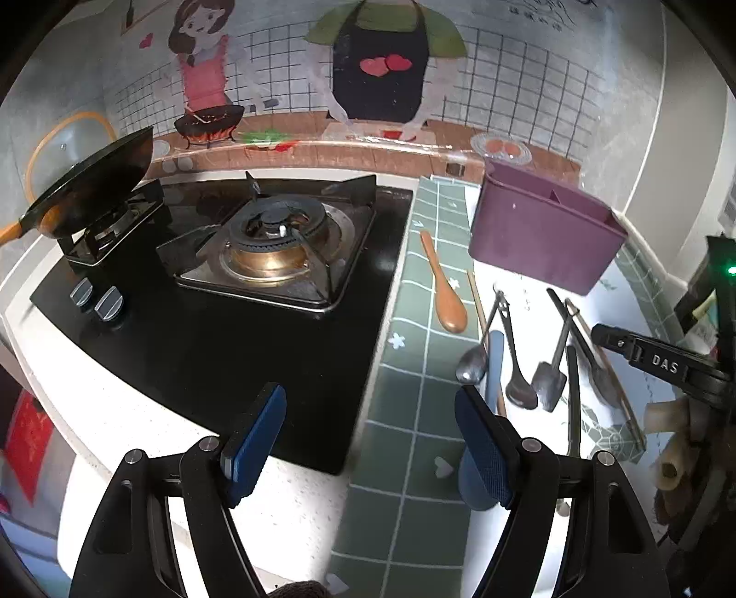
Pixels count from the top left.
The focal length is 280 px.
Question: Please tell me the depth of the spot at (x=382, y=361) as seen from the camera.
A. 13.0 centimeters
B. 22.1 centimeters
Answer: B

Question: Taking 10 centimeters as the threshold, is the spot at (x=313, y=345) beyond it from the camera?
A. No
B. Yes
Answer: B

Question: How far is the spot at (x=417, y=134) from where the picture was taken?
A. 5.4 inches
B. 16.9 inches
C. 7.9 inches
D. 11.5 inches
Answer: B

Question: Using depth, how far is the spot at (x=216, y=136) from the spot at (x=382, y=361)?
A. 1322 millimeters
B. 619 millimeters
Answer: B

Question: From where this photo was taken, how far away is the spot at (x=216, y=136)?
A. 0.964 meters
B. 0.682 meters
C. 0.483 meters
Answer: C

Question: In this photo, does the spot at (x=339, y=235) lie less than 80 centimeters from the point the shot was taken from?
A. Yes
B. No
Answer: A

